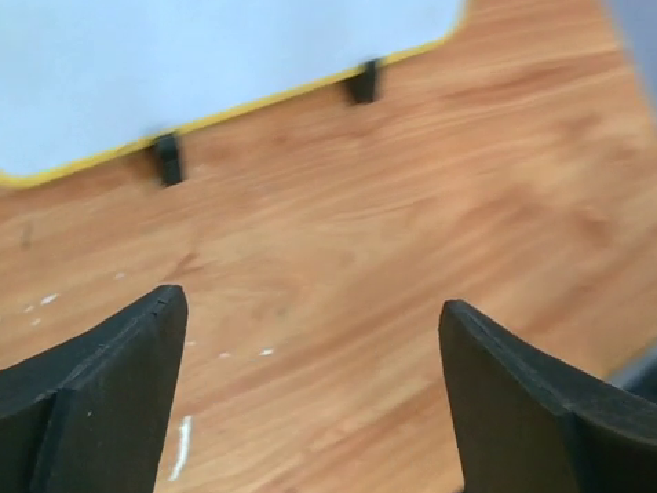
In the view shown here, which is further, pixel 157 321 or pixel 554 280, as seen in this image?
pixel 554 280

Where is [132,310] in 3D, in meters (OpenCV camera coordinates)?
(-0.042, 0.014, 0.127)

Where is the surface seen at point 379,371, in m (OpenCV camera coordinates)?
(0.033, 0.081, 0.390)

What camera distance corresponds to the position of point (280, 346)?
1.189 feet

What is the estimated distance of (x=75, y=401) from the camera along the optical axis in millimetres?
83

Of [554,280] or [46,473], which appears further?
[554,280]

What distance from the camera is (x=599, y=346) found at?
1.604 feet

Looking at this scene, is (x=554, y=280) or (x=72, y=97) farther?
(x=554, y=280)

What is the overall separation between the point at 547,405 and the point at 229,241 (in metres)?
0.295

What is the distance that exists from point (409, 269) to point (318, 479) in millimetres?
152

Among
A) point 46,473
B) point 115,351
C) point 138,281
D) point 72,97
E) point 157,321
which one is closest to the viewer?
point 46,473

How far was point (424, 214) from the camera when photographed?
0.437 metres

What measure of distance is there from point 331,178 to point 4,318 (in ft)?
0.709

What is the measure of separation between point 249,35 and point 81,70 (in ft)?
0.312

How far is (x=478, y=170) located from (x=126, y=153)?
10.84 inches

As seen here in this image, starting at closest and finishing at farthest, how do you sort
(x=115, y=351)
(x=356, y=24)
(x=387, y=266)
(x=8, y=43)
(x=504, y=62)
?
(x=115, y=351) → (x=8, y=43) → (x=356, y=24) → (x=387, y=266) → (x=504, y=62)

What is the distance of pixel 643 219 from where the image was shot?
555 mm

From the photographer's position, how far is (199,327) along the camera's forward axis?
1.122 ft

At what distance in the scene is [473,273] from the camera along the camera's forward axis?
0.445 m

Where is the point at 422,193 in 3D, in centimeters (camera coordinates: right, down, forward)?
(6.9, -3.9, 44.0)

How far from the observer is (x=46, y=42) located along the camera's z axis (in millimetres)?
256

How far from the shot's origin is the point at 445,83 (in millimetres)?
478

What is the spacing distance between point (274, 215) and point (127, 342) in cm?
27.7
